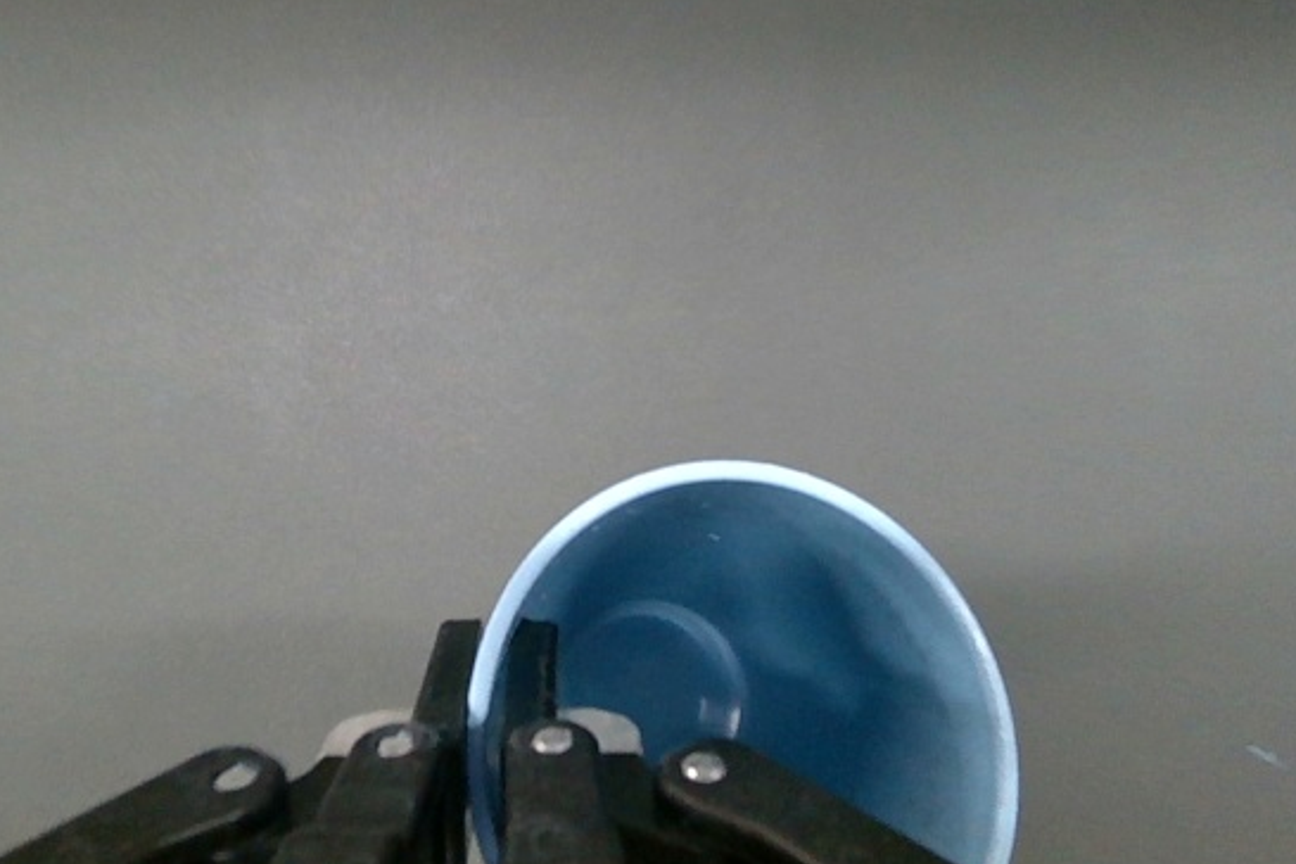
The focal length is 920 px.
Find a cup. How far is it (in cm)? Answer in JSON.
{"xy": [737, 601], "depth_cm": 20.3}
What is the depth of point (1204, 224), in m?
0.343
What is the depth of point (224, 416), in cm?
34.2
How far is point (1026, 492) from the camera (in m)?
0.335
